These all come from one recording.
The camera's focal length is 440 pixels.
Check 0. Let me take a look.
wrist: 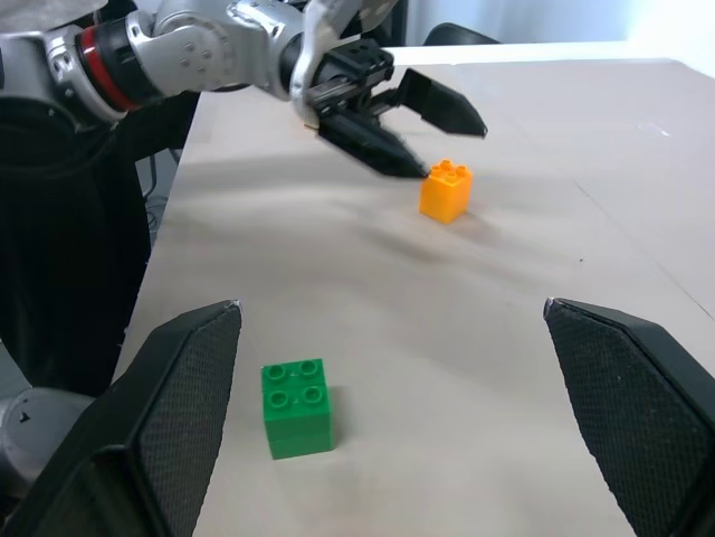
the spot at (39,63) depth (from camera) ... 281 millimetres
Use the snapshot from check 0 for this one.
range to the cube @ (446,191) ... 344 millimetres
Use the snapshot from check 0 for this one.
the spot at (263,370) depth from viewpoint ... 208 millimetres
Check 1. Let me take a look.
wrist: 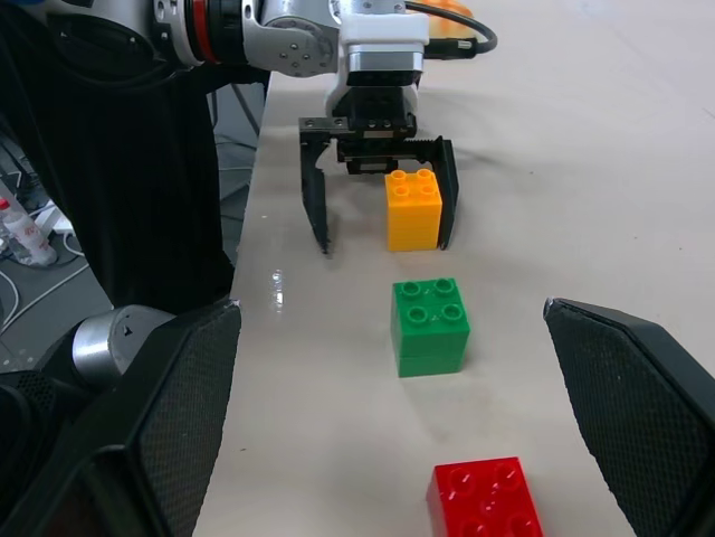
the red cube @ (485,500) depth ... 145 millimetres
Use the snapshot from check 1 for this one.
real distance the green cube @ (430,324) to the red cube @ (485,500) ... 73 millimetres
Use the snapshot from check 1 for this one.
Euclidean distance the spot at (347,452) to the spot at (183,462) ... 137 millimetres
